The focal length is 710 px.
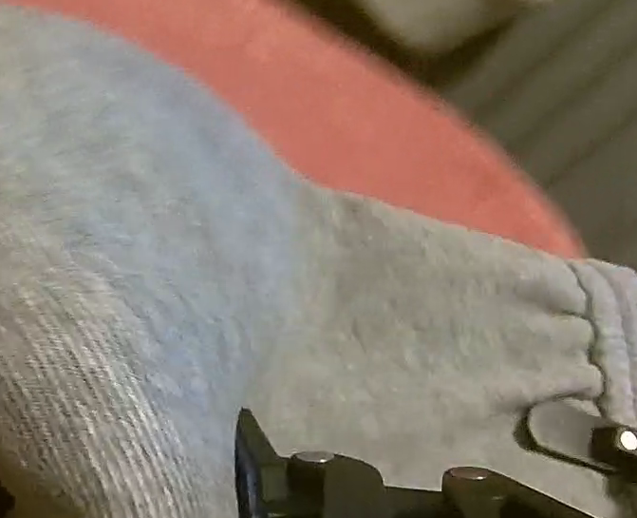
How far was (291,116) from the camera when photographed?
0.473 metres

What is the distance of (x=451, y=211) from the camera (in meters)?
0.594

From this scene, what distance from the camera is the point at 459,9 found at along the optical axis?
1.415 m

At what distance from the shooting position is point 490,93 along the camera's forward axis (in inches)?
66.55

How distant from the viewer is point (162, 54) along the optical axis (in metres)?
0.396

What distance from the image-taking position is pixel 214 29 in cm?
46.8

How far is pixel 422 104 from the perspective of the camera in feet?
2.378

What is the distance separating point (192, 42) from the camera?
1.411 ft

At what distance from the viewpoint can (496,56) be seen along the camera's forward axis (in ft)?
5.545
